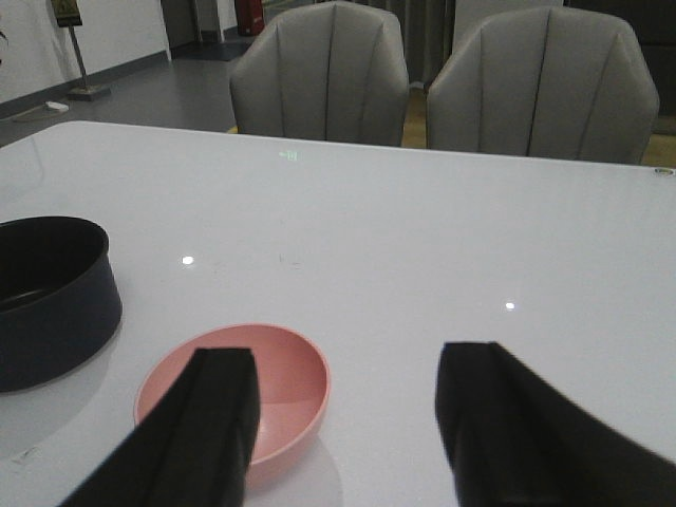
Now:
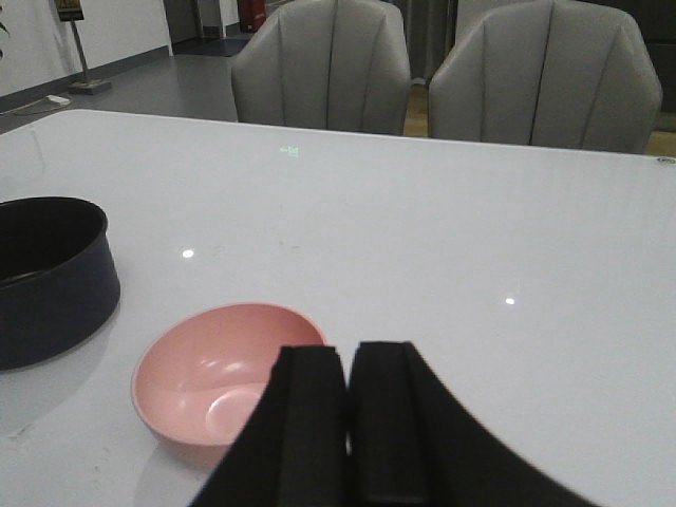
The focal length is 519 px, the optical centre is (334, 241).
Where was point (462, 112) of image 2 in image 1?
[460, 120]
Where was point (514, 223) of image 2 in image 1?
[514, 236]
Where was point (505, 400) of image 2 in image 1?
hidden
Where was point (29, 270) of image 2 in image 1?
[30, 289]
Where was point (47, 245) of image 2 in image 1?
[47, 264]
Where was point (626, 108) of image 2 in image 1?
[624, 115]
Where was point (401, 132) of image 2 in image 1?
[400, 142]
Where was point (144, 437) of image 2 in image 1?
hidden
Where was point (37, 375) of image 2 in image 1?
[39, 397]
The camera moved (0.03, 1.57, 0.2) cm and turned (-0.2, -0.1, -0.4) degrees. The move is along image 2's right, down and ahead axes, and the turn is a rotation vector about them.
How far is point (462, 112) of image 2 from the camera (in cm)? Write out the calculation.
In image 1: (460, 120)
Lens distortion: small
Corrected for the turn = (460, 120) rotated by (0.2, 0.1, 0.4) degrees = (462, 119)
Parallax in y = 119 - 112 = 7 px, too small to triangulate
Estimated depth ≈ 122.6 cm
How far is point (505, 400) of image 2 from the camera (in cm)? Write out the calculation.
In image 1: hidden, so can't triangulate
Estimated depth ≈ 40.1 cm
